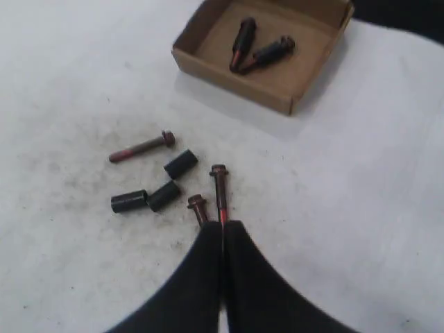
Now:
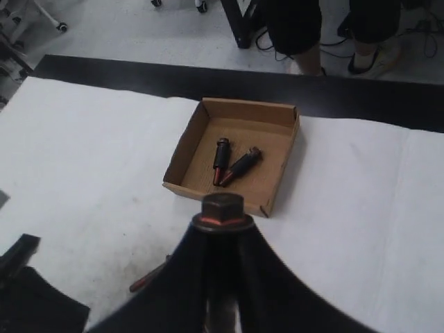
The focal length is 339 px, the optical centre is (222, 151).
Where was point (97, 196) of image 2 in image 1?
[78, 49]
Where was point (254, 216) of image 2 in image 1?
[273, 111]
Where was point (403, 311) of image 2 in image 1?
[416, 236]
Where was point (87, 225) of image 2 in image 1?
[61, 79]
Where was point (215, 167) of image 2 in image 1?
[234, 49]
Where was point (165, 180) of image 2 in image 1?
[175, 46]
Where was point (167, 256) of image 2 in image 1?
[163, 132]
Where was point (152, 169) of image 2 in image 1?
[155, 34]
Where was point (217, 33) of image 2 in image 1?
out of view
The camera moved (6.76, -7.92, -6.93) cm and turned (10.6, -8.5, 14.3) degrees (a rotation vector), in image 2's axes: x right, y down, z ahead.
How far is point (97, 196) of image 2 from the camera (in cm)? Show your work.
Same point in image 1: (78, 49)
Lens distortion: small
Without the rotation = (78, 49) rotated by (-10.6, 8.5, -14.3) degrees = (126, 147)
Disparity in y = 147 − 196 = -49 px
Pixels from centre = 147 − 151 = -4 px
Depth = (focal length × move down − pixels from centre × move ahead) ÷ disparity = (339 × (-7.92) − (-4) × (-6.93)) ÷ (-49) = (-2684.88 − 27.72) ÷ (-49) = -2712.6 ÷ (-49) = 55.4 cm
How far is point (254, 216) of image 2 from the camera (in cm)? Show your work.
Same point in image 1: (273, 111)
Lens distortion: small
Without the rotation = (273, 111) rotated by (-10.6, 8.5, -14.3) degrees = (321, 155)
Disparity in x = 321 − 254 = 67 px
Pixels from centre = 321 − 222 = 99 px
Depth = (focal length × move right − pixels from centre × move ahead) ÷ disparity = (339 × 6.76 − 99 × (-6.93)) ÷ 67 = (2291.64 − (-686.07)) ÷ 67 = 2977.71 ÷ 67 = 44.4 cm
